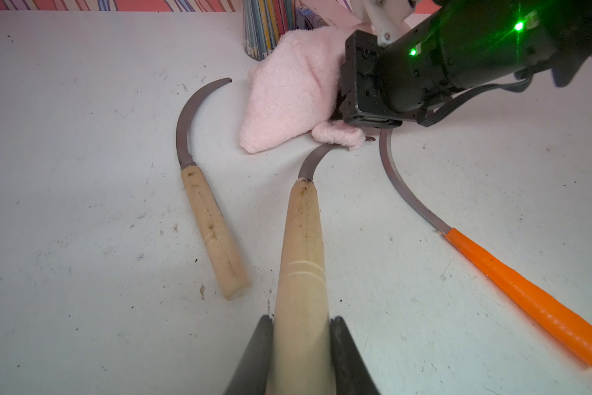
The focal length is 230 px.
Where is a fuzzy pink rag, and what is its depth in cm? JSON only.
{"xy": [294, 79], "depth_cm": 23.6}
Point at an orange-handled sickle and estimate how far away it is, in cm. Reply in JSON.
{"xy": [520, 292], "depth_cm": 20.0}
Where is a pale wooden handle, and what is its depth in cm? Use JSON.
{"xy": [222, 248], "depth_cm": 18.6}
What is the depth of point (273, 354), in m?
0.071
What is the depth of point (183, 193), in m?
0.232
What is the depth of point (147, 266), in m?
0.195
